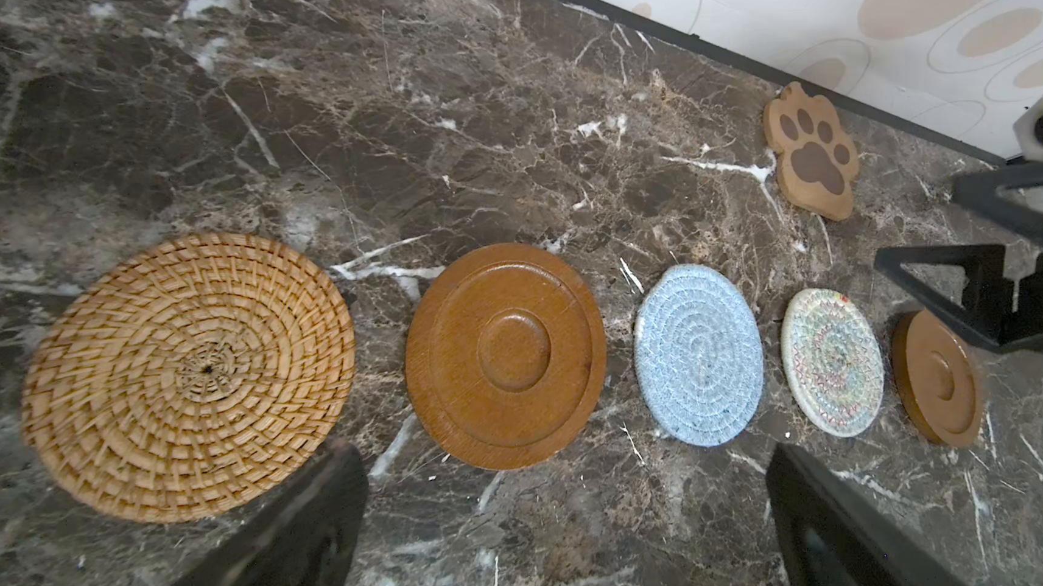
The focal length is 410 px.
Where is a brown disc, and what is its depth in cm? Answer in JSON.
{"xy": [506, 339], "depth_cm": 22.2}
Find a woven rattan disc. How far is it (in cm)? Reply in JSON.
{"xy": [190, 377], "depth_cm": 16.8}
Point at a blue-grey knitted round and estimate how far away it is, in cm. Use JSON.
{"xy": [697, 336], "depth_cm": 27.4}
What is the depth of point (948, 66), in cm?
43.8
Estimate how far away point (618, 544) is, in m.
0.226
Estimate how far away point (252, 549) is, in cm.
6.3
